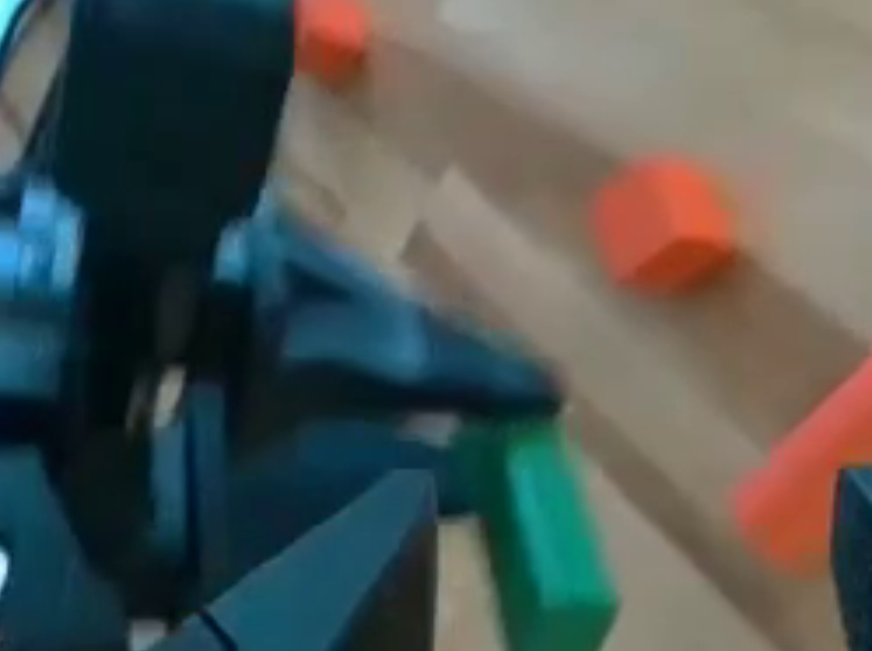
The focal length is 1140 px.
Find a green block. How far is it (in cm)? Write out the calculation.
Position in the image: (544, 547)
Opposite edges: (490, 564), (596, 539)
Size in pixels = sqrt((596 - 490)^2 + (564 - 539)^2) = 109 px
True size ≈ 2.0 cm
Depth = focal length * true size / size in pixels = 1140 * 2.0 / 109 = 20.9 cm
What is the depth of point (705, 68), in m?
0.375
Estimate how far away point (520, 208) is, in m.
0.420
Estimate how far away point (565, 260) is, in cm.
40.3
